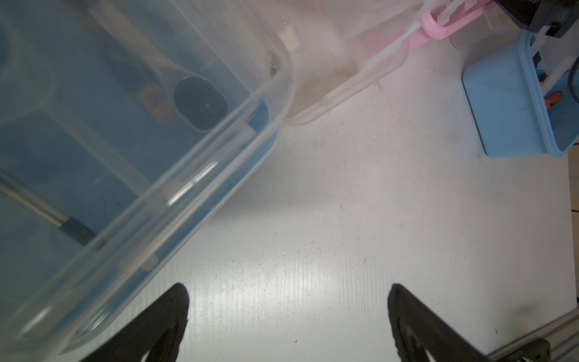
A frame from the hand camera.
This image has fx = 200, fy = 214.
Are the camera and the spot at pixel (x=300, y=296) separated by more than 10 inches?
No.
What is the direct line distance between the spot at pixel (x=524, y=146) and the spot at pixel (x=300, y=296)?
Straight line: 14.3 inches.
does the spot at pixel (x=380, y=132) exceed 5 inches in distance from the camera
Yes.
